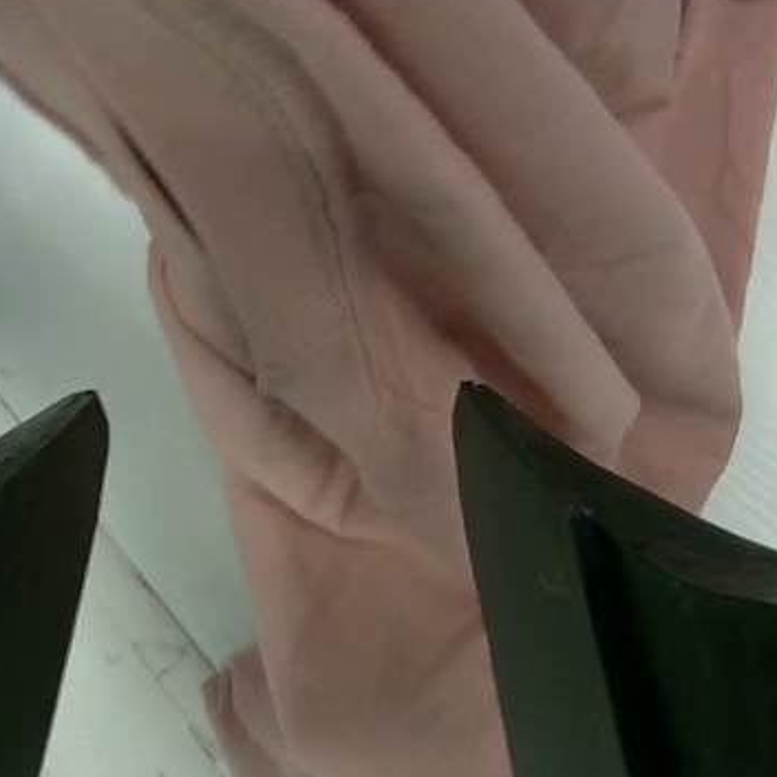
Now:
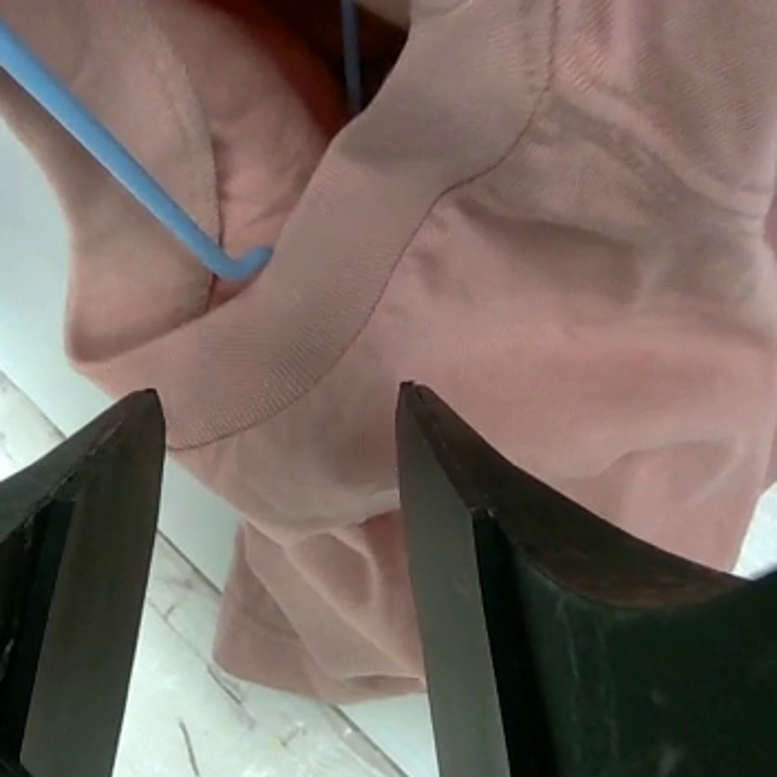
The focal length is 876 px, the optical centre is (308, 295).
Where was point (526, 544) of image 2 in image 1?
on the gripper
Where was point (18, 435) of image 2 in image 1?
hidden
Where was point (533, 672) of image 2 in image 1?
on the gripper
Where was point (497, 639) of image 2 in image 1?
on the gripper
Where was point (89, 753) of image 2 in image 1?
on the gripper
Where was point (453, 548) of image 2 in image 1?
on the gripper
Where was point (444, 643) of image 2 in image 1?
on the gripper
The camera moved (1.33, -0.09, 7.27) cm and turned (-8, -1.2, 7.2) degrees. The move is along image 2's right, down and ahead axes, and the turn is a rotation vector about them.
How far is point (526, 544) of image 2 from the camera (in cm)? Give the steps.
Same point in image 1: it moves with the camera, so can't triangulate
Depth by eye: about 8.1 cm
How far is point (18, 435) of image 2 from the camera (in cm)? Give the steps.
Same point in image 1: hidden, so can't triangulate
Depth by eye: about 33.9 cm
